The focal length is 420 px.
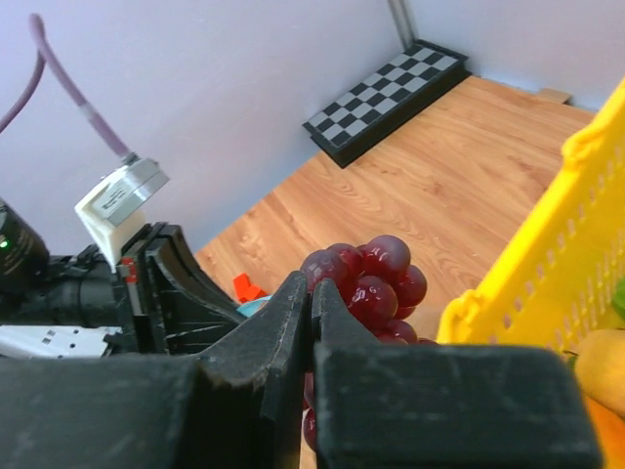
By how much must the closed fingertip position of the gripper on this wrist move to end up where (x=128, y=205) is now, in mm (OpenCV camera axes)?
(-123, -37, 136)

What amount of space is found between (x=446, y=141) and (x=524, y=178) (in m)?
0.164

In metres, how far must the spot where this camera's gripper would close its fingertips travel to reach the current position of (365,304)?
0.026

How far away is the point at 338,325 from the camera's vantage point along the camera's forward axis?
0.312 feet

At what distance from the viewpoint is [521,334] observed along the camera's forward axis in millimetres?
313

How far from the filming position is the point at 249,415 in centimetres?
5.3

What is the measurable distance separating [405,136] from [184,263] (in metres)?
0.560

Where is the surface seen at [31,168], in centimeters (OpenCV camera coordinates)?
(-45.6, -10.7, 69.3)

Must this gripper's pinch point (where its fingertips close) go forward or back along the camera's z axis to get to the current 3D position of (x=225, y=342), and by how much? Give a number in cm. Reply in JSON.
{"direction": "back", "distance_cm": 6.3}

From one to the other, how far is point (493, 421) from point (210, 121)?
2.691 ft

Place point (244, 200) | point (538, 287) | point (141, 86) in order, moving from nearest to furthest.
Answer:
1. point (538, 287)
2. point (141, 86)
3. point (244, 200)

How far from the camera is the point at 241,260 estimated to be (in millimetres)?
778

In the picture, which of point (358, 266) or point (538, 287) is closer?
point (358, 266)

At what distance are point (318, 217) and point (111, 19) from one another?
0.448m

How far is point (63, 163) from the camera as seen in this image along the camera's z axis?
0.711 meters

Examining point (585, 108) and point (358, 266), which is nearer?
point (358, 266)

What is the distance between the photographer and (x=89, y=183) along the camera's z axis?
2.445 ft

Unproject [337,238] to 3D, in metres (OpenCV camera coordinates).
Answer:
(0.042, 0.007, 0.700)

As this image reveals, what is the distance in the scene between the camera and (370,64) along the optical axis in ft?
2.927

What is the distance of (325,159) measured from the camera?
0.845m

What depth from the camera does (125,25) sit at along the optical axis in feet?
2.143

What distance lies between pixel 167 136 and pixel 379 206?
0.403m

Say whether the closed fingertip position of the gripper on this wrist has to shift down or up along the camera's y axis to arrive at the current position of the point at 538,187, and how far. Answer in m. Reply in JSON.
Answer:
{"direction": "up", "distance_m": 0.085}

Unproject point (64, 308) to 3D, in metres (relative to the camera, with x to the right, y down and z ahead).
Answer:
(-0.186, 0.055, 0.320)

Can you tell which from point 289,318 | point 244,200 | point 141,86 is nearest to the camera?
point 289,318

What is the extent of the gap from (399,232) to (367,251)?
1.591 ft

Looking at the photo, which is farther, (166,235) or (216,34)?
(216,34)
